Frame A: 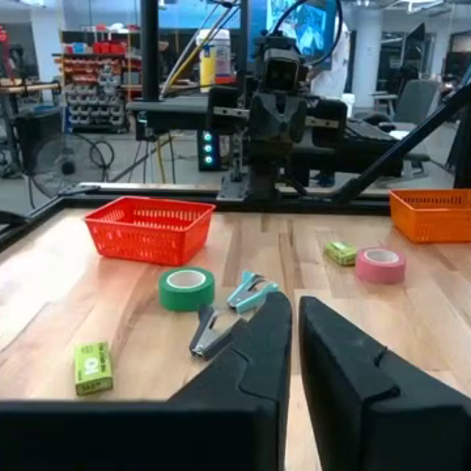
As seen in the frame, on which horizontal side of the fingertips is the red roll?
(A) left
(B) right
B
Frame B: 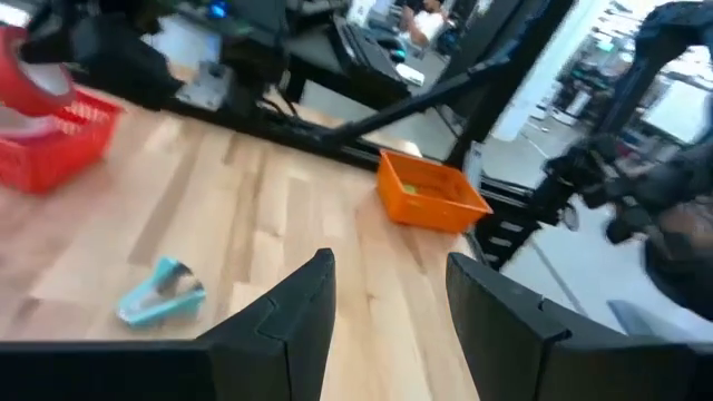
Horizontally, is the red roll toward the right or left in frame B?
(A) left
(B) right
A
